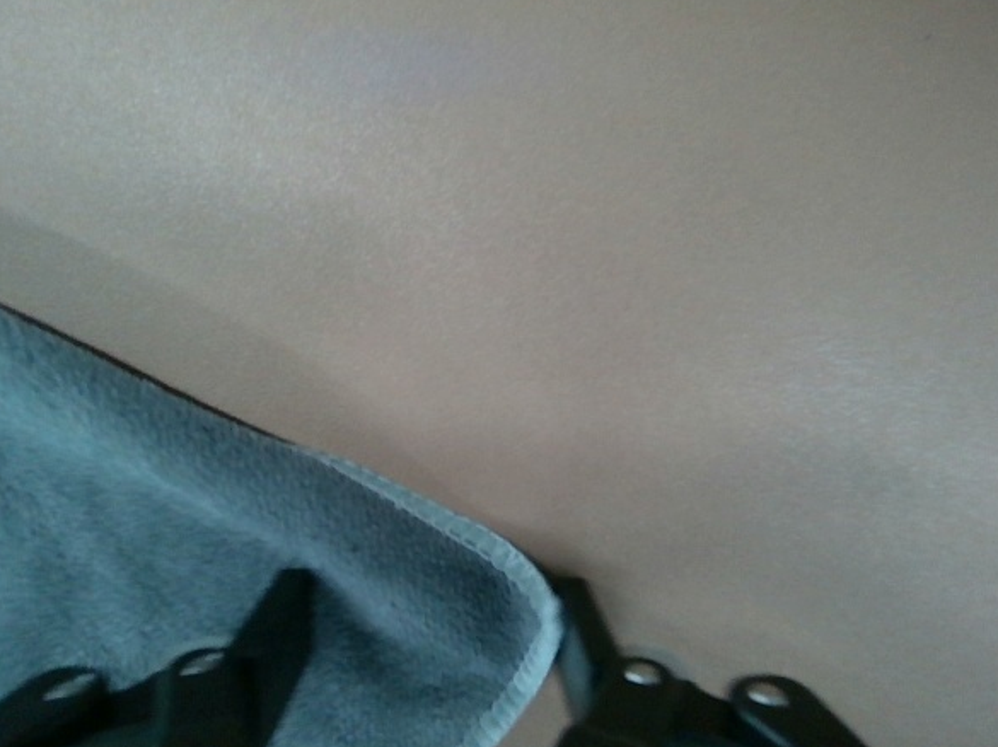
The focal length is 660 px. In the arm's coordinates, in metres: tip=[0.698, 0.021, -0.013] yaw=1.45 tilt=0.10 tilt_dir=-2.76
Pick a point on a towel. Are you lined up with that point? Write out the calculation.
Towel: pixel (154, 536)
Going straight down, the gripper lands at: (436, 606)
Gap right in the picture: about -0.062 m
Gap up in the picture: about 0.022 m
Picture right, in the arm's axes = (cos(yaw), sin(yaw)) = (cos(1.45), sin(1.45)) = (0.121, 0.993)
Picture up, in the arm's axes = (-sin(yaw), cos(yaw)) = (-0.993, 0.121)
Move = gap right * picture right + gap up * picture up = -0.062 * (0.121, 0.993) + 0.022 * (-0.993, 0.121) = (-0.029, -0.059) m
Goal = tip + move = (0.698, 0.021) + (-0.029, -0.059) = (0.669, -0.038) m
Length of the move = sqrt((-0.029)^2 + (-0.059)^2) = 0.066 m
Lined up (within 0.02 m)? 0.066 >= 0.02, so no
